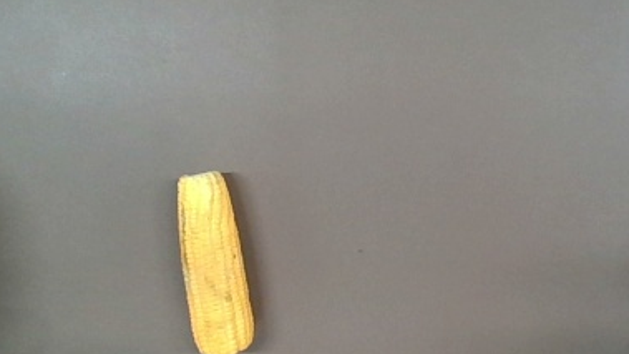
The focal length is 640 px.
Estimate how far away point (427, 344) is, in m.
0.573
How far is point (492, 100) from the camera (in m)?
0.534
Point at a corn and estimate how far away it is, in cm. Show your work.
Location: (214, 265)
Opposite edges: (183, 271), (245, 260)
Span in pixels = √((245 - 183)² + (271 - 260)²) = 63 px
Real span ≈ 5.1 cm
Depth = focal length × real span / span in pixels = 640 × 5.1 / 63 = 51.8 cm
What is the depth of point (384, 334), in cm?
57.2
